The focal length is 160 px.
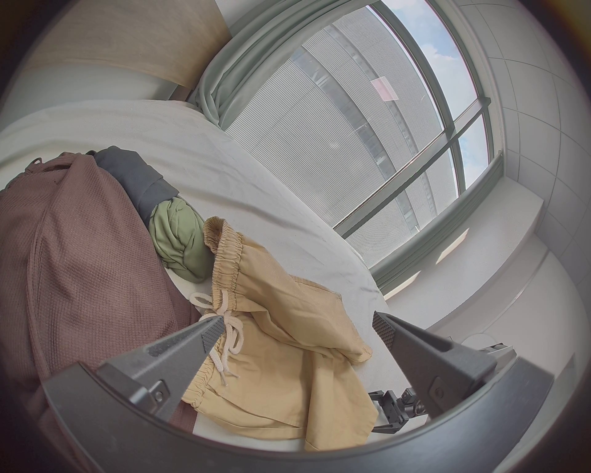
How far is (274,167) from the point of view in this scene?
1.15 m

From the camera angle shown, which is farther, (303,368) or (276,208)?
(276,208)

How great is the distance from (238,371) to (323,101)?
1.38 meters

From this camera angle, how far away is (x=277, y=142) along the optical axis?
1.05 metres

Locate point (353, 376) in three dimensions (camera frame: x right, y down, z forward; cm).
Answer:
(12.9, 30.8, 26.9)

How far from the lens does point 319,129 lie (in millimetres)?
1029

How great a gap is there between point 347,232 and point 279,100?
48.03 inches

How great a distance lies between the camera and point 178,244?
182 millimetres

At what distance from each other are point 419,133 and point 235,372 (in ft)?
6.23

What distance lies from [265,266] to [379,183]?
1.53m

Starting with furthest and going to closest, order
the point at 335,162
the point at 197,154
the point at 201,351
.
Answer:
the point at 335,162 → the point at 197,154 → the point at 201,351

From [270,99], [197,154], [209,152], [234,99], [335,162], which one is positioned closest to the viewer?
[197,154]

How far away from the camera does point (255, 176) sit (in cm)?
69.6

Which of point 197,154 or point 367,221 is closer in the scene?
point 197,154

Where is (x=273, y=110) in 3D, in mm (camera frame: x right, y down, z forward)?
(-150, -857, 910)

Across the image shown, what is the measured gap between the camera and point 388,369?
0.41 m

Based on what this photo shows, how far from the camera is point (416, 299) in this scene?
158.7 centimetres

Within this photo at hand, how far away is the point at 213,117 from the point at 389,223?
172.8 centimetres

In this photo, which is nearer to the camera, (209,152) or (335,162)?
(209,152)

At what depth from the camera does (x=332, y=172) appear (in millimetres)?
1241

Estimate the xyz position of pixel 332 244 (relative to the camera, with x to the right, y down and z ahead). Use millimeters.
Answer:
(229, 49, 974)

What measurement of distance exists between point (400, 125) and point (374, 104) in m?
0.32

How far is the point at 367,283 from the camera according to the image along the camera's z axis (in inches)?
41.27
